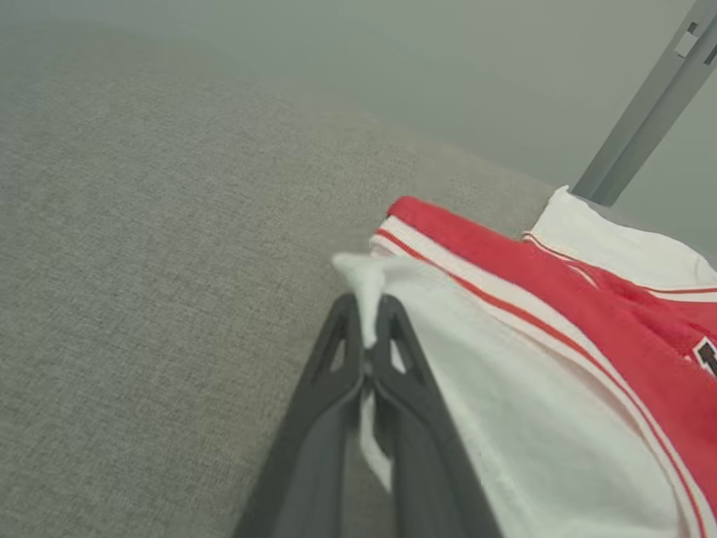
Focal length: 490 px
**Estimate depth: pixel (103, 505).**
Approx. 0.143 m

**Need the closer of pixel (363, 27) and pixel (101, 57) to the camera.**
Pixel (101, 57)

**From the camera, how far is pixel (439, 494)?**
Approx. 0.064 m

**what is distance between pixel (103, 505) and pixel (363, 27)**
Approx. 0.668 m

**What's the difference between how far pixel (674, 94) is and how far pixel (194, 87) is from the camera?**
Approx. 0.305 m

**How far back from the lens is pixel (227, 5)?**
Approx. 0.686 m

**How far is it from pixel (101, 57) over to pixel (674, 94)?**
Approx. 0.686 m

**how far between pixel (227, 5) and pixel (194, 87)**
Approx. 0.420 m

